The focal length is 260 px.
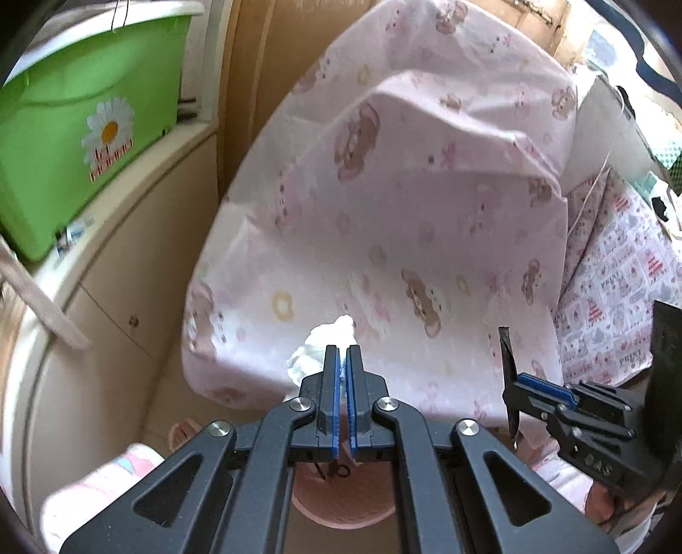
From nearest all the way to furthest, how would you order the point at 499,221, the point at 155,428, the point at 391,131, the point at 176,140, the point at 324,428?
the point at 324,428
the point at 391,131
the point at 499,221
the point at 176,140
the point at 155,428

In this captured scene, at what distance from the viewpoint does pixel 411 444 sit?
0.06 metres

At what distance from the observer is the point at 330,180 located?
0.29 meters

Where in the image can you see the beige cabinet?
(107, 277)

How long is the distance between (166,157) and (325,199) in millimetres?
297

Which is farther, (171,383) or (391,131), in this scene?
(171,383)

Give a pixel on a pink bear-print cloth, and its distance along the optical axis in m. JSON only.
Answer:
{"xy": [405, 213], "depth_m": 0.322}

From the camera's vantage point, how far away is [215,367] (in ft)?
0.74

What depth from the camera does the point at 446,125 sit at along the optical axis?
222mm

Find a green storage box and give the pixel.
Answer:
(64, 149)

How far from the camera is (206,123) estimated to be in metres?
0.41

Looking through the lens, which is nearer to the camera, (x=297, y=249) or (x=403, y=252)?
(x=297, y=249)

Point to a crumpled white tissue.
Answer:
(318,352)

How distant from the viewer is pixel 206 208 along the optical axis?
570 millimetres

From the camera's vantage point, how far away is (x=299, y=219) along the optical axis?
30.6 cm

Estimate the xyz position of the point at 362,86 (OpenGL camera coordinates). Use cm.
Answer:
(3.5, 29.5, -30.7)

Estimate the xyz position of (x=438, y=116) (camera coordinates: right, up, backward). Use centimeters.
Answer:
(10.5, 17.7, -22.1)

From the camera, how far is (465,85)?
0.31 metres

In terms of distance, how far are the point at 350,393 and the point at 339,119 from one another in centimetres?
26.8

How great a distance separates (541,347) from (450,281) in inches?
8.64

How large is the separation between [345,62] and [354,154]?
165 mm
